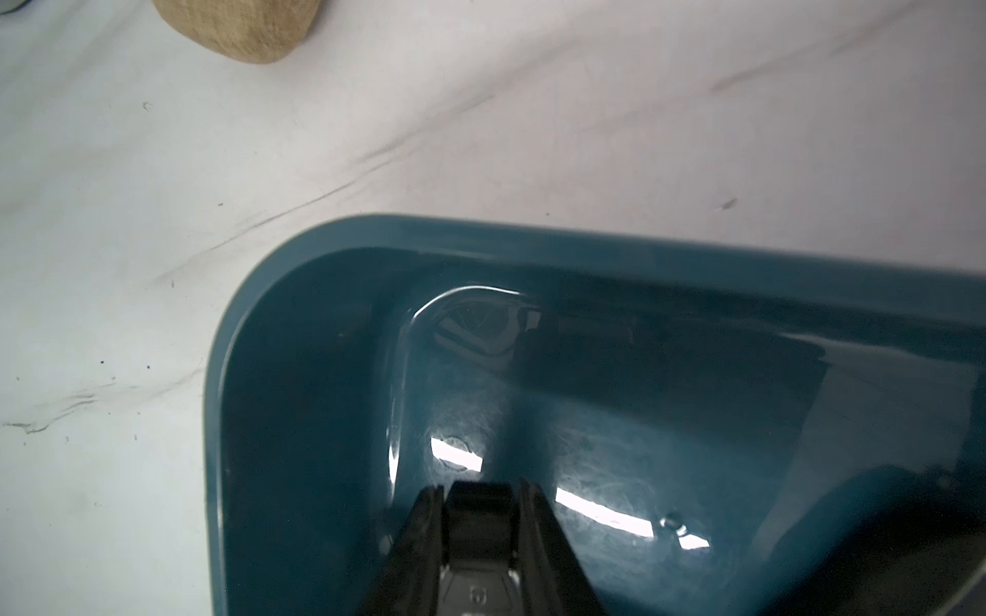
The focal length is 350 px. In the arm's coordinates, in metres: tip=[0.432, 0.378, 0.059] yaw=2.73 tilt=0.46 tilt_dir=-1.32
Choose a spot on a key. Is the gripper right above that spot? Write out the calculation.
Key: pixel (476, 538)
Where the gripper would land: (486, 504)
Gap right in the image: about -0.001 m
Gap up in the image: about -0.005 m
Image right, in the arm's axes = (cos(yaw), sin(yaw)) = (cos(2.73), sin(2.73)) = (-0.916, 0.400)
Image up, in the arm's axes = (-sin(yaw), cos(yaw)) = (-0.400, -0.916)
Move = gap right * image right + gap up * image up = -0.001 * (-0.916, 0.400) + (-0.005) * (-0.400, -0.916) = (0.003, 0.004) m
New position = tip + move = (0.432, 0.378) + (0.003, 0.004) = (0.435, 0.382) m
Length of the move = sqrt(0.003^2 + 0.004^2) = 0.005 m
Lined up (within 0.02 m)? 0.005 < 0.02, so yes
